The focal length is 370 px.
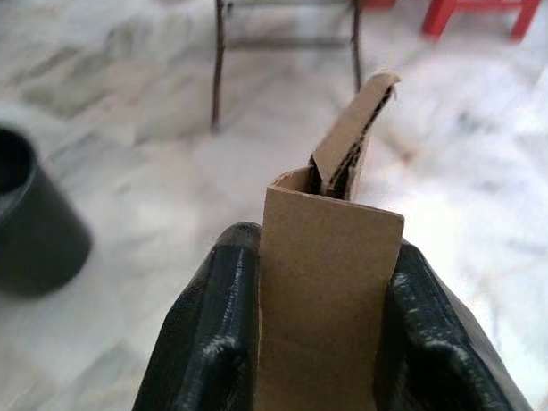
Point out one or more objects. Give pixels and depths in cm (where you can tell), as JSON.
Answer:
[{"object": "cardboard", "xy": [332, 288], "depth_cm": 7.3}, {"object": "bin", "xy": [23, 217]}]

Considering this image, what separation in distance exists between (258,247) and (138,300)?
82.0cm

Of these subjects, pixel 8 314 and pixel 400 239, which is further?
pixel 8 314

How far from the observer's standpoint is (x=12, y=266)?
0.750 meters

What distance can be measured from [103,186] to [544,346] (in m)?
1.058

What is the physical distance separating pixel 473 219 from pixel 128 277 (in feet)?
2.689

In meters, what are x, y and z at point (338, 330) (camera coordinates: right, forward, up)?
(0.013, 0.075, -0.026)

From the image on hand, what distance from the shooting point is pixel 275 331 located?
0.079m

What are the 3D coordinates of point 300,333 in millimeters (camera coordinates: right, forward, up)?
(6, 78, -28)

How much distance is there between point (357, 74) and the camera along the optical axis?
990mm

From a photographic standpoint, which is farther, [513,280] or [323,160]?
[513,280]

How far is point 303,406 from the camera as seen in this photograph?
81mm

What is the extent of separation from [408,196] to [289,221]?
0.877 meters

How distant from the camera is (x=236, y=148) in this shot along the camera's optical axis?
39.13 inches

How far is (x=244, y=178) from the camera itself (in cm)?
93.4

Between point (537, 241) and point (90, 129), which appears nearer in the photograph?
point (537, 241)

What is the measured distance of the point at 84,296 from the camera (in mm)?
836

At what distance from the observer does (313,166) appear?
89 mm
